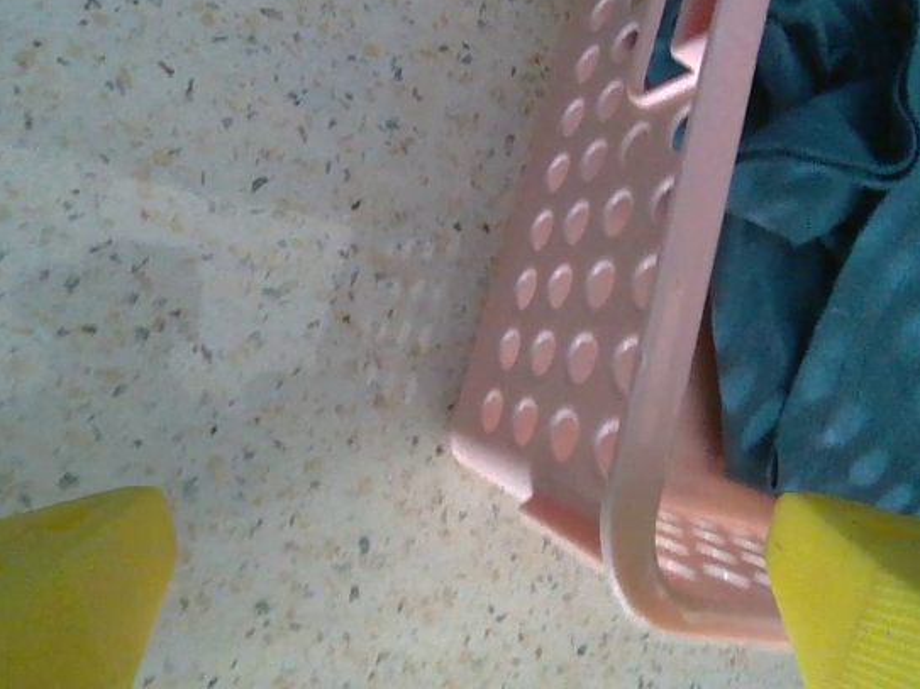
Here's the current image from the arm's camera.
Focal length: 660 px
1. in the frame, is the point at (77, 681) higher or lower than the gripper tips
lower
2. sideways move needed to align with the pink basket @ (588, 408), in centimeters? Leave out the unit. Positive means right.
2.2
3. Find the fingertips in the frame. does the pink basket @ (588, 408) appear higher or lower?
higher
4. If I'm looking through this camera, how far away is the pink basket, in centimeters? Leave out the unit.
11.9
